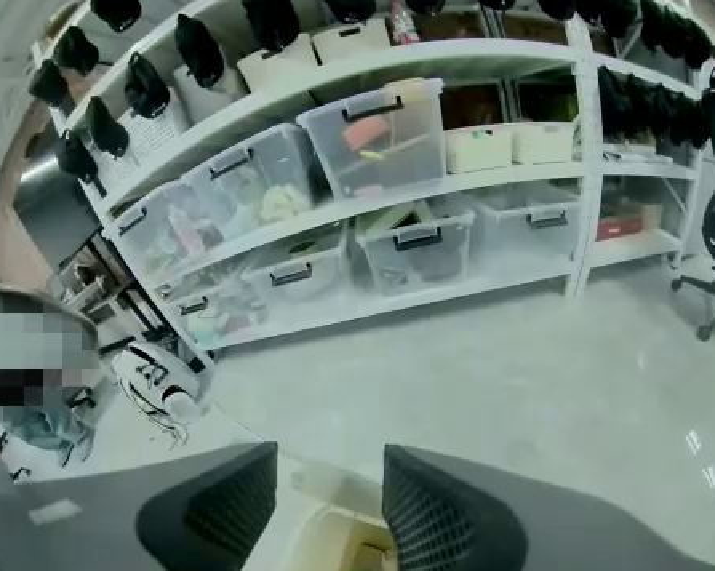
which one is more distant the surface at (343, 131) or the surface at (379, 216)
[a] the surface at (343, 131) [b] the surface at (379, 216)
b
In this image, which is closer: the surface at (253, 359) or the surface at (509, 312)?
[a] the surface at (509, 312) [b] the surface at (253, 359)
a
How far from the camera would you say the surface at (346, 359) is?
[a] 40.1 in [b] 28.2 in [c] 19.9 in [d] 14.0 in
a
